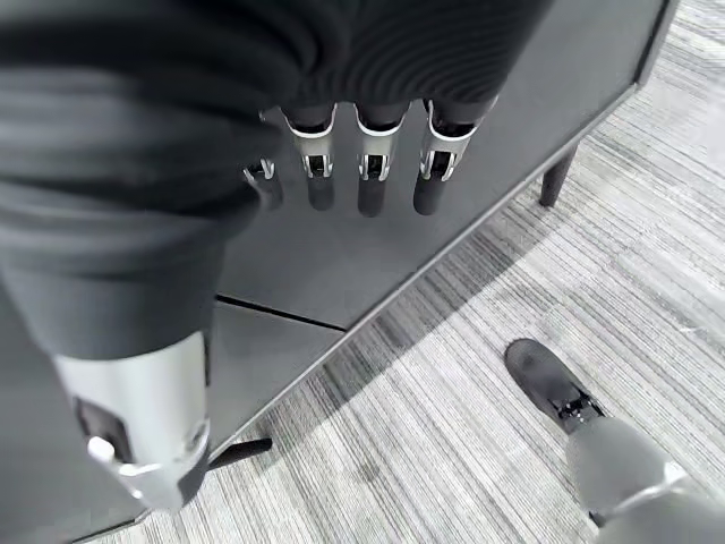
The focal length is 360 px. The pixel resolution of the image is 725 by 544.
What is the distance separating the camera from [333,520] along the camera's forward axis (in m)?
0.553

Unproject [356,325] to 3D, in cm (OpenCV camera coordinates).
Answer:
(1.3, 4.1, 38.7)

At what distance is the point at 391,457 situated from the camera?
1.781 ft

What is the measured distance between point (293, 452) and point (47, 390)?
0.475 metres

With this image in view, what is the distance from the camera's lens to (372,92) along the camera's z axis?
0.074m

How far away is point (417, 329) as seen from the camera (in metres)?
0.576

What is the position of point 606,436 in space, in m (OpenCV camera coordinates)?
(0.207, 0.118, 0.282)

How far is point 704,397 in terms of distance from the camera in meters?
0.423

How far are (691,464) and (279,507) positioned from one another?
569 mm

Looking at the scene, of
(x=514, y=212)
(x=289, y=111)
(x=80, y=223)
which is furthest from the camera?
(x=514, y=212)

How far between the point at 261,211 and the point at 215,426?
0.276 meters

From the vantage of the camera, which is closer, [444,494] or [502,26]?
[502,26]

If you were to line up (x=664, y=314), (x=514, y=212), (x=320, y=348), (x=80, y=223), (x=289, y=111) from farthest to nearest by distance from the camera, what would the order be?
(x=514, y=212)
(x=664, y=314)
(x=320, y=348)
(x=289, y=111)
(x=80, y=223)

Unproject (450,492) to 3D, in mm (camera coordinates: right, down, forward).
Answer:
(148, 287, 502)

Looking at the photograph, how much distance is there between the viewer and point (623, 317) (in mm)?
474

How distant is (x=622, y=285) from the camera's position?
19.05 inches

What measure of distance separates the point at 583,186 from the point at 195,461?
0.626 meters

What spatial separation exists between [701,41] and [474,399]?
63.0 centimetres

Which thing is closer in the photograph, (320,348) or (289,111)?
(289,111)

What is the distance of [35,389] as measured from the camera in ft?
0.619

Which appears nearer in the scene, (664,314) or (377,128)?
(377,128)

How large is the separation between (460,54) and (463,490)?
0.558 meters

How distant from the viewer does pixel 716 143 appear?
47.6 cm
